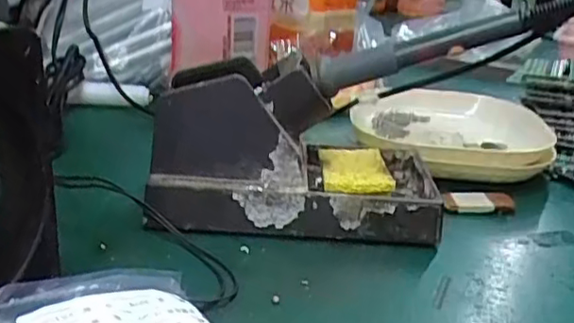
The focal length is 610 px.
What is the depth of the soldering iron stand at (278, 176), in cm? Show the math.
Edge pixels: (145, 190), (442, 207)
Physical span ≈ 16.8 cm
Apparent span = √((442 − 145)² + (207 − 190)²) = 297 px
Distance = focal length × physical span / apparent span = 610 × 16.8 / 297 = 34.5 cm
